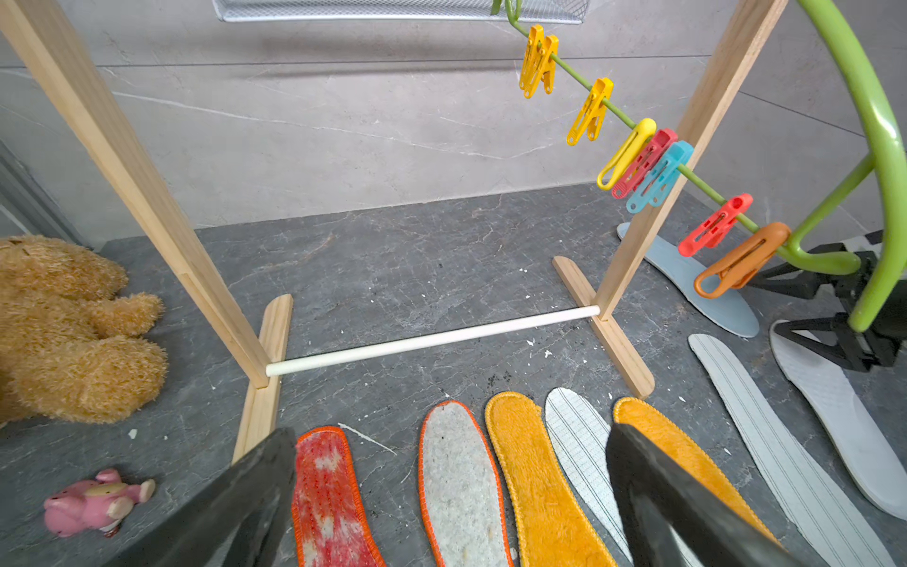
* **Wrist-cam up/down from the gripper's centerline toward the teal clip near [659, 180]:** up
* **forward gap from the jaw tips along the approach axis to the teddy bear near [80, 371] (centimetres):** 15
* **distance camera to the teal clip near [659, 180] (centimetres):** 25
* **the teddy bear near [80, 371] offset from gripper (L/R) (centimetres; use signs: + is right):** -32
